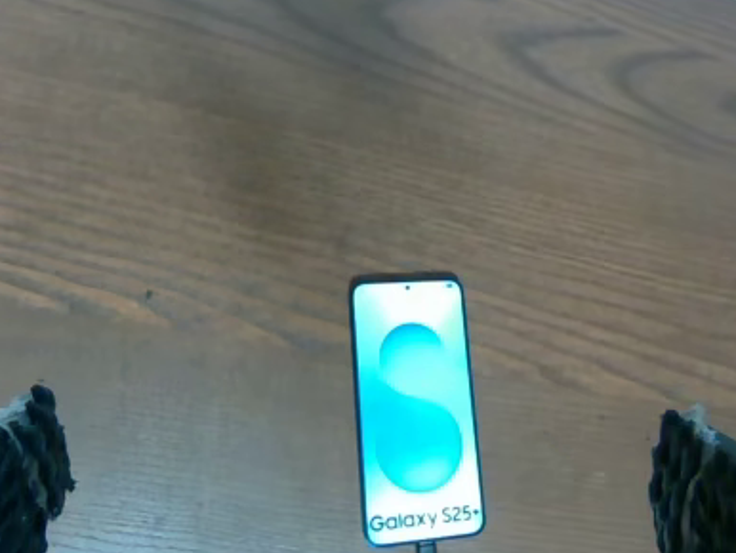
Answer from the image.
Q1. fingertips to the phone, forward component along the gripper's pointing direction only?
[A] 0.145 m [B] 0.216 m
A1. B

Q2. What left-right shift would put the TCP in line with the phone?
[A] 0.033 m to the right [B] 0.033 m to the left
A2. A

